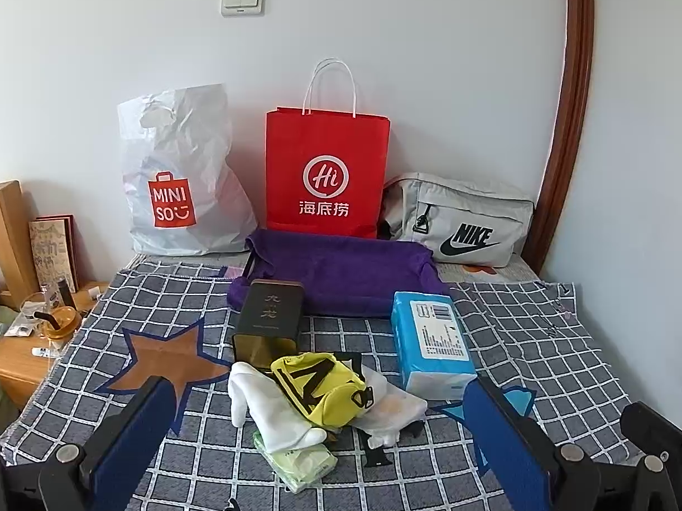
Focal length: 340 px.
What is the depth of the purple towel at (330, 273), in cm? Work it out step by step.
True span ≈ 34.9 cm
Edges: (246, 269), (439, 280)
Apparent span = sqrt((439 - 246)^2 + (280 - 269)^2) = 193 px
Depth = focal length * true span / apparent span = 340 * 34.9 / 193 = 61.5 cm
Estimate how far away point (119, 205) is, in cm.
75.1
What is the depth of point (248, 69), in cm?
61.0
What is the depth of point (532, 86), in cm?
63.6
